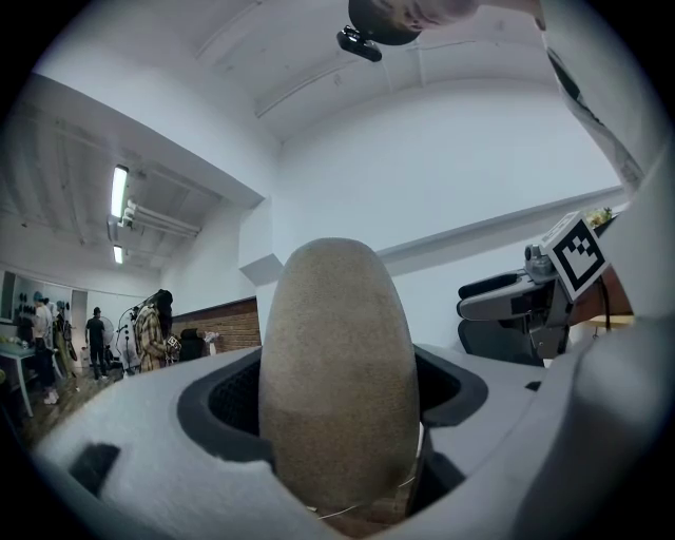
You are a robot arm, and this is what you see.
Not the pixel distance, the real one: how far is the spot at pixel x=418, y=249 from the spot at pixel x=477, y=209?
423 mm
camera to the spot at pixel x=477, y=209 distance pls
679 mm
Based on this photo, what's the distance between the spot at pixel x=236, y=194 and the spot at pixel x=255, y=226?
294 mm
How far back from the lens is the spot at pixel x=255, y=226?
1135 mm
Please verify whether the lens is less than 700 mm from the spot at pixel x=236, y=194.
no
camera to the spot at pixel x=367, y=243 distance pls
928 mm
